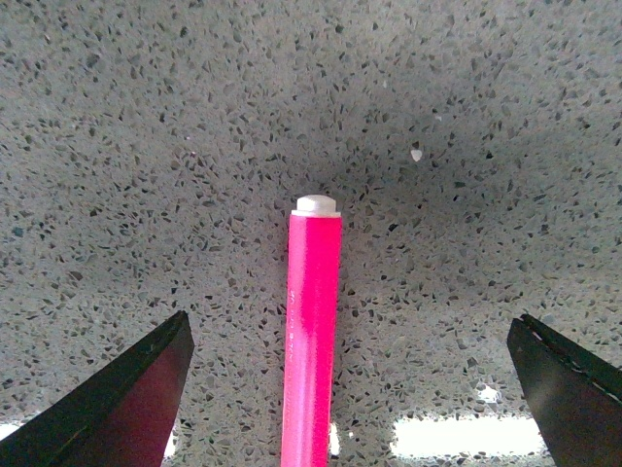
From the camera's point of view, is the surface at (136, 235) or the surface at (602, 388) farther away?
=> surface at (136, 235)
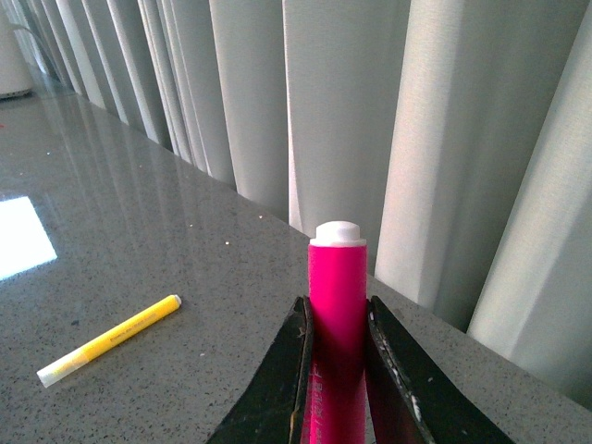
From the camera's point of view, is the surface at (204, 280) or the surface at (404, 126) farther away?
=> surface at (204, 280)
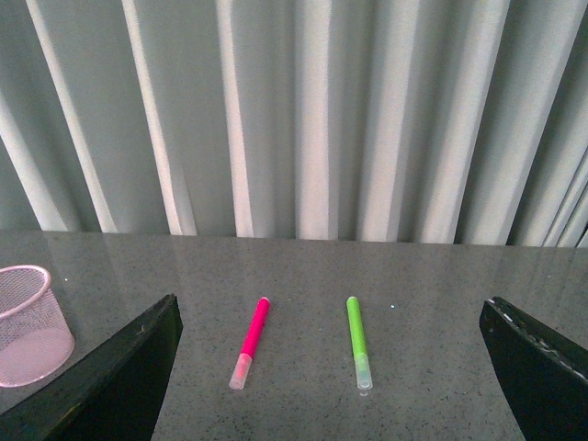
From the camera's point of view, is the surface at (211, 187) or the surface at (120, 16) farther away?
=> surface at (211, 187)
